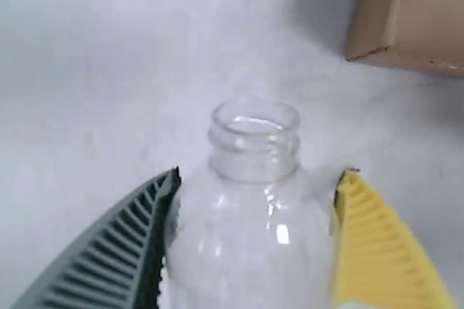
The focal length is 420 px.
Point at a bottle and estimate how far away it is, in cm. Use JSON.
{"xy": [251, 237], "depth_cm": 10.8}
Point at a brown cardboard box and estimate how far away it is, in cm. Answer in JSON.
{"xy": [448, 22], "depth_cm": 22.1}
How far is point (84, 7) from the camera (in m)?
0.23
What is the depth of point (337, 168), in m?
0.22
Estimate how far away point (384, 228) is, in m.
0.10
